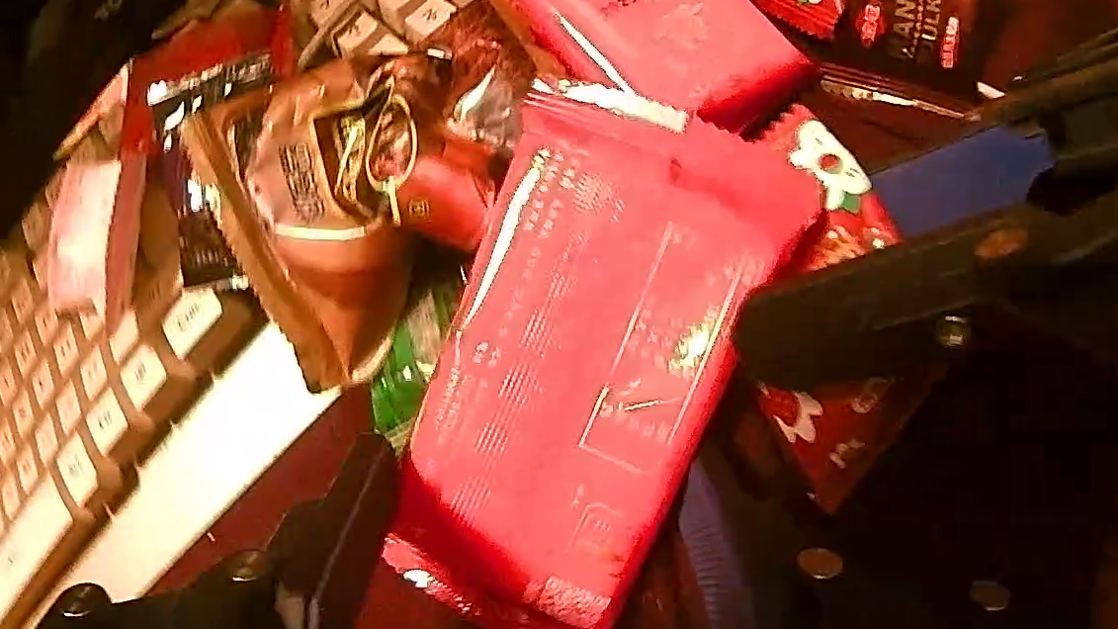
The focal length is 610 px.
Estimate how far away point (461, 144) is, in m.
0.124
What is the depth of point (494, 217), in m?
0.112
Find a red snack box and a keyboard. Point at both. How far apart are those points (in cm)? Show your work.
Red snack box: at (586, 363), depth ≈ 10.5 cm
Keyboard: at (64, 443), depth ≈ 15.6 cm
Gap across the image ≈ 17.2 cm
Depth gap = 15.6 - 10.5 = 5.1 cm
Total distance = √(gap across the image² + depth gap²) = √(17.2² + 5.1²) = 17.9 cm
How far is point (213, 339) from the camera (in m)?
0.157
